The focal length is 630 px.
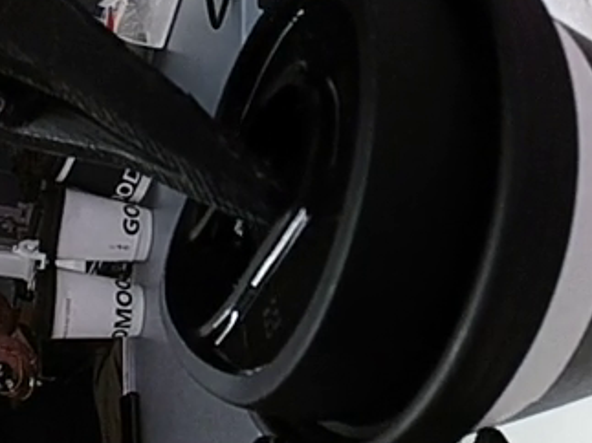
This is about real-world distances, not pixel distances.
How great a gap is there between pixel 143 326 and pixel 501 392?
0.66m

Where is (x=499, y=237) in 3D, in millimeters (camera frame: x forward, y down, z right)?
(64, 2, 21)

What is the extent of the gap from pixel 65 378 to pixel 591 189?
111.2 cm

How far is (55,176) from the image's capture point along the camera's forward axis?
668mm

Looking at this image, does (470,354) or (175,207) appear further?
(175,207)

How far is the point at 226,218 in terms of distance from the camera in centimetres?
11.2

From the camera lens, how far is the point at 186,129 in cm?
8.2

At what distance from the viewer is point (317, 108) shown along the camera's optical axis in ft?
0.26

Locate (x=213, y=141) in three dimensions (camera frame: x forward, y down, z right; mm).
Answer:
(84, -10, -11)

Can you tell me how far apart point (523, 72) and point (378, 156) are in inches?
0.74

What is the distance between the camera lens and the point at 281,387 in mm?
74

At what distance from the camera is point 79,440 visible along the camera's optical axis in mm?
983

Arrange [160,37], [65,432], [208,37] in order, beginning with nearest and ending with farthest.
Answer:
[208,37] < [160,37] < [65,432]

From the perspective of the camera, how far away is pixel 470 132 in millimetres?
66

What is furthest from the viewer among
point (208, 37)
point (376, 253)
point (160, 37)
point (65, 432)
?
point (65, 432)

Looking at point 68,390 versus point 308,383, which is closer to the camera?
point 308,383

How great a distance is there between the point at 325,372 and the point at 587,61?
0.174 ft

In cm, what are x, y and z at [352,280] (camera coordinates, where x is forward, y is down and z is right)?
(6.5, 0.6, 0.6)

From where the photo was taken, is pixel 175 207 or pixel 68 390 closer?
pixel 175 207

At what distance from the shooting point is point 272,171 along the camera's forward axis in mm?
87

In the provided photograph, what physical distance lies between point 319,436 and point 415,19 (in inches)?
2.25

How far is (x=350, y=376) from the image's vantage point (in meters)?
0.07
